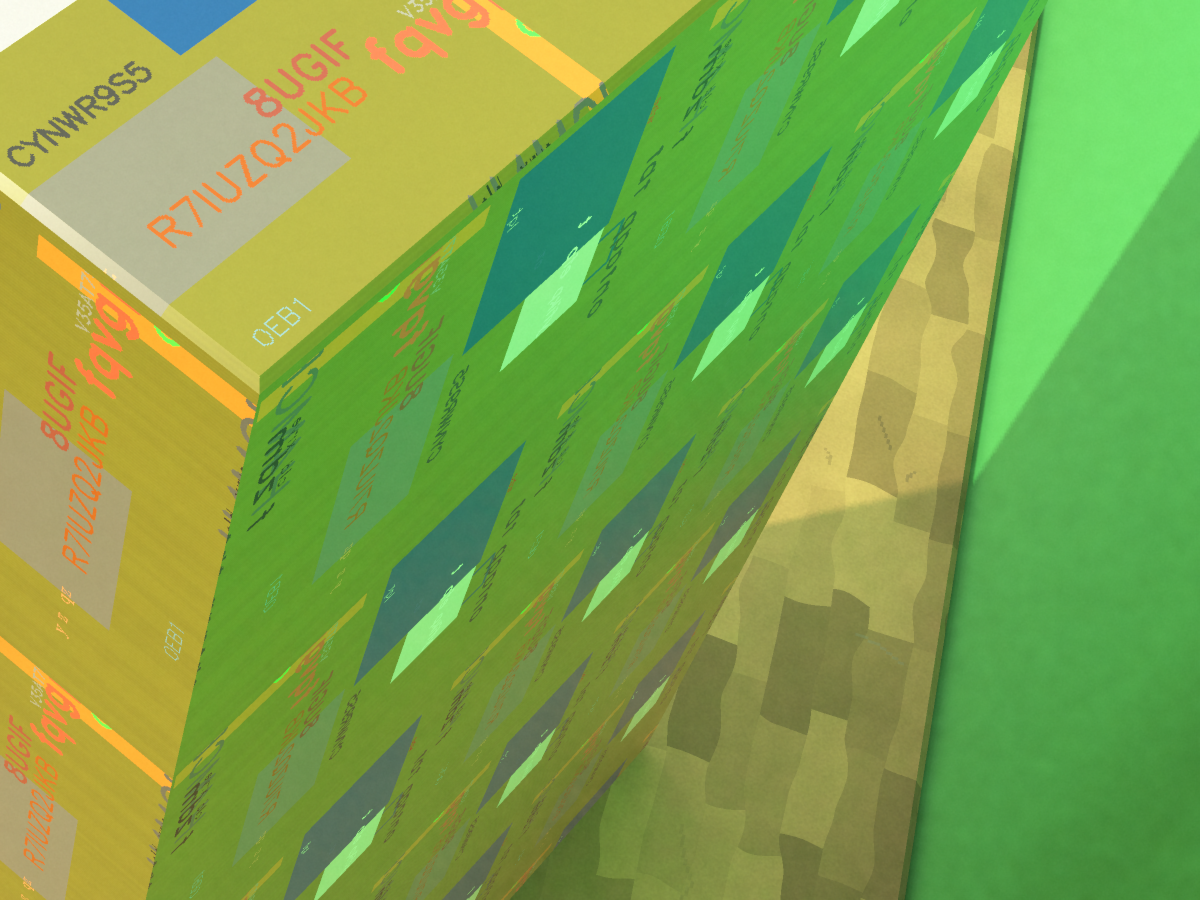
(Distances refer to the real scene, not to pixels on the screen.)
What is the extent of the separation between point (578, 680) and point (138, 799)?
170 mm

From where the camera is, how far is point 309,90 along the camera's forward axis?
208 mm

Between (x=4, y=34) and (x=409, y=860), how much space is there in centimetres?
20.8

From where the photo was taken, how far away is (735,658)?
1.886 feet

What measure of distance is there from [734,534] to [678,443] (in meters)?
0.108

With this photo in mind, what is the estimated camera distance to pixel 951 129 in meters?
0.373

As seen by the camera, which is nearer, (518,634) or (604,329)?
(604,329)

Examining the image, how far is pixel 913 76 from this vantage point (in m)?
0.323

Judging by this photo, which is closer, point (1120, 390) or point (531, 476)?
point (531, 476)

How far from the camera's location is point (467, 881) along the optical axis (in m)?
0.457

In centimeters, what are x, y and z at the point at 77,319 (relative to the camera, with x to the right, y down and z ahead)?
(-4.1, -1.0, 20.0)

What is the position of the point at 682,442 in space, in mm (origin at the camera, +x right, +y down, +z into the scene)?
(11, -1, 353)

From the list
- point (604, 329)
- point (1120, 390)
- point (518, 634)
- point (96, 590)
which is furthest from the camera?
point (1120, 390)

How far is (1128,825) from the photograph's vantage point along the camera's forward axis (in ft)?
1.391

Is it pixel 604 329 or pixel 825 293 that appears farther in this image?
pixel 825 293

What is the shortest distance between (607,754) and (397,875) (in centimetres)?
12.5

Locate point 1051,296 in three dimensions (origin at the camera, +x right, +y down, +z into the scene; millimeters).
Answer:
(106, -36, 603)

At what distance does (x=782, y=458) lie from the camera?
17.56 inches

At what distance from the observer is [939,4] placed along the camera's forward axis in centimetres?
30.8

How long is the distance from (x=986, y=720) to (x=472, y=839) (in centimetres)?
15.0

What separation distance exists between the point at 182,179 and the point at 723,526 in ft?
0.814

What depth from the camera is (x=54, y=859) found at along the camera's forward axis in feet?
0.890

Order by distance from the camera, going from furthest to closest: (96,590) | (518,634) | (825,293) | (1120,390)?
(1120,390)
(825,293)
(518,634)
(96,590)
